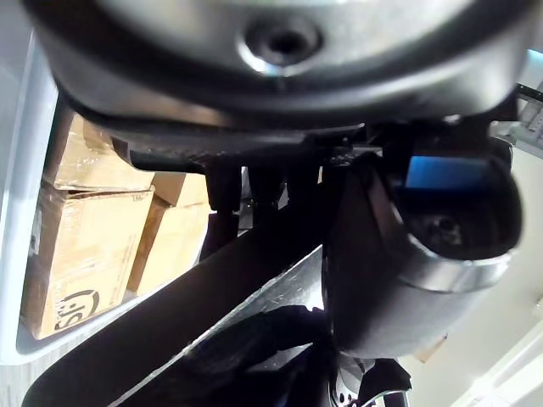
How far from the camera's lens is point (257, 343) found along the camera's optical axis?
0.10 m

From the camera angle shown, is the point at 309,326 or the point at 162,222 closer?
the point at 309,326

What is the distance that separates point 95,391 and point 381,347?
8.0 centimetres

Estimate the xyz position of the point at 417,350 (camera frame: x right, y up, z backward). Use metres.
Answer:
(0.041, -0.040, -0.077)

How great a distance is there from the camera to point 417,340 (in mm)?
72

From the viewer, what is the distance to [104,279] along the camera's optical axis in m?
0.43

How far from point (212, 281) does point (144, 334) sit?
0.077 feet

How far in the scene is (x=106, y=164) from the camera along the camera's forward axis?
0.34 m

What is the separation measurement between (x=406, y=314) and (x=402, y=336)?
1.2 centimetres

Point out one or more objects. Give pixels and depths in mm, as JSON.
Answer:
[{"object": "housing", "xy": [212, 340], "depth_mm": 84}]

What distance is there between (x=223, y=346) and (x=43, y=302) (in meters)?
0.44

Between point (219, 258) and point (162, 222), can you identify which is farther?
point (162, 222)

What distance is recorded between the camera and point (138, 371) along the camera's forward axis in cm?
6.9

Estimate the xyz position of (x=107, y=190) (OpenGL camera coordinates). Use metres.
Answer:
(-0.249, 0.039, -0.363)

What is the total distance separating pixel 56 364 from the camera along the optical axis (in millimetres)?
71

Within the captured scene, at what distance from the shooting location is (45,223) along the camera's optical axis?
329 mm

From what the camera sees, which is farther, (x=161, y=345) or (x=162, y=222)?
(x=162, y=222)

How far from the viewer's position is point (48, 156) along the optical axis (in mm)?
295
